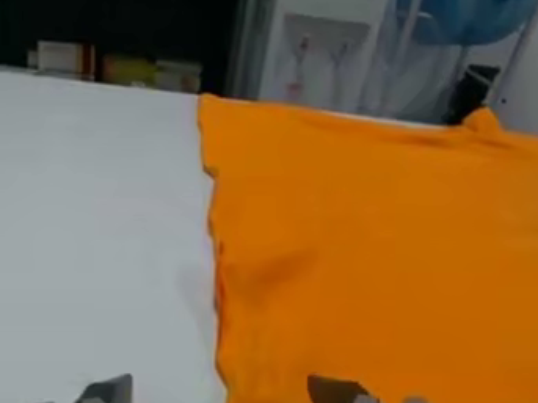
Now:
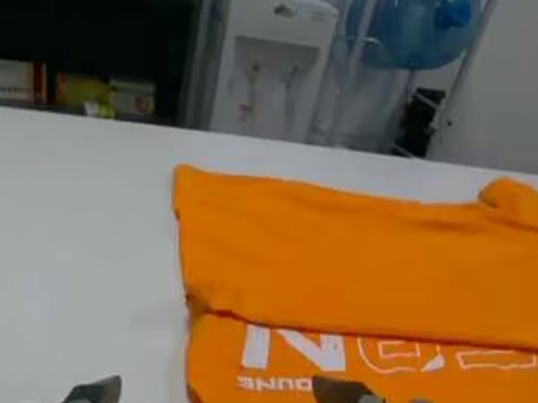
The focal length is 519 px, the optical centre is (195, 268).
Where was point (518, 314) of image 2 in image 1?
out of view
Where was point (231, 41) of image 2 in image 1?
[279, 19]
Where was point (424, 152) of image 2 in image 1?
hidden
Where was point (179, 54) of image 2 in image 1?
[225, 33]
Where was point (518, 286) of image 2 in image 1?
out of view
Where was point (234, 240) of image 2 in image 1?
[304, 201]
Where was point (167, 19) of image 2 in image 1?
out of view
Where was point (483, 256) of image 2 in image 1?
out of view
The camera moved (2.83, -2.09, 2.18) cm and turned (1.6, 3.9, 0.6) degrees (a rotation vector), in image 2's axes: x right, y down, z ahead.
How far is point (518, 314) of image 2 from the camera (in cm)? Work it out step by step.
In image 1: out of view, so can't triangulate
Estimated depth ≈ 36.6 cm
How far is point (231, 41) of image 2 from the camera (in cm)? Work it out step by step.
In image 1: (279, 19)
Lens distortion: small
Corrected for the turn = (279, 19) rotated by (-1.6, -3.9, -0.6) degrees = (240, 38)
Disparity in x = 240 - 231 = 9 px, too small to triangulate
Estimated depth ≈ 133.9 cm
